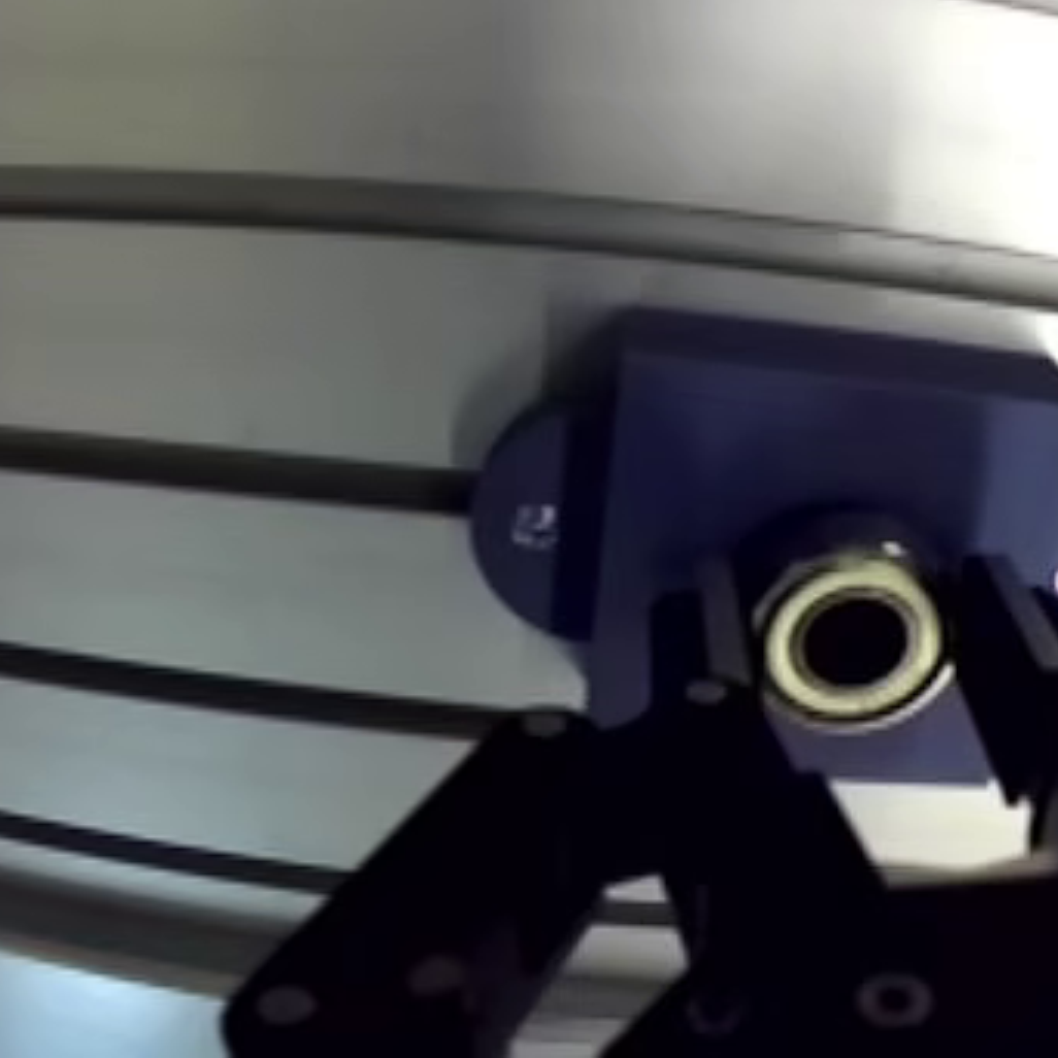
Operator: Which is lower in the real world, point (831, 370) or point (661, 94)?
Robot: Point (661, 94).
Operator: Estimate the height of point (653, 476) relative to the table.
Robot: 2.5cm.
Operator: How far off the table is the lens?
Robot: 18.7cm.
